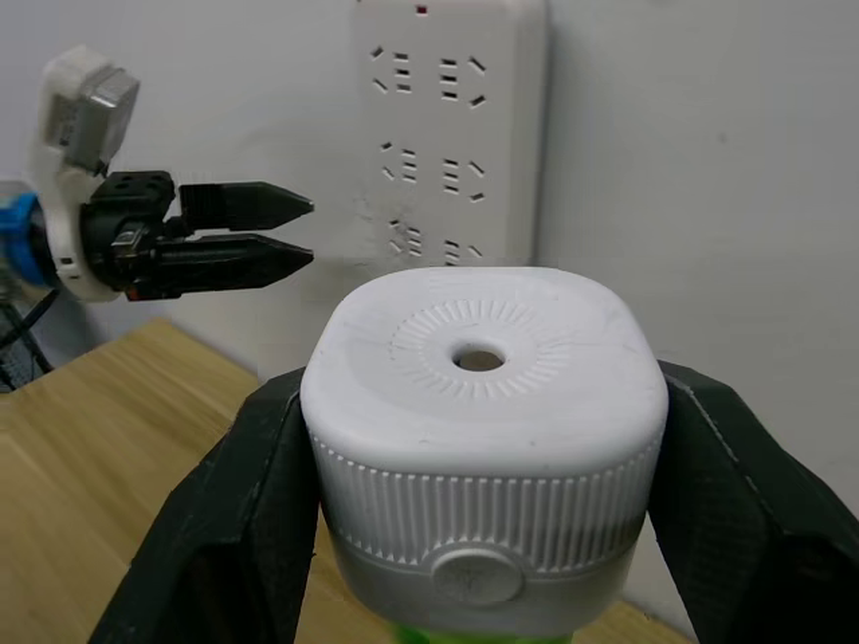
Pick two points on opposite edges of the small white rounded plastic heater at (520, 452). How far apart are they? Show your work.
True span ≈ 4.8 cm
Endpoints: (316, 452), (657, 452)
Apparent span = 657 - 316 = 341 px
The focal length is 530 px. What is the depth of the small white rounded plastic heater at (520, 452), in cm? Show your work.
Depth = focal length × true span / apparent span = 530 × 4.8 / 341 = 7.5 cm
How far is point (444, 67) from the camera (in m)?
0.206
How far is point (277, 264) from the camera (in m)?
0.272
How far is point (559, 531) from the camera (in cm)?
7.0
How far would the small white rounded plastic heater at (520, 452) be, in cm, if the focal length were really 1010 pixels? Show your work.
Depth = focal length × true span / apparent span = 1010 × 4.8 / 341 = 14.2 cm
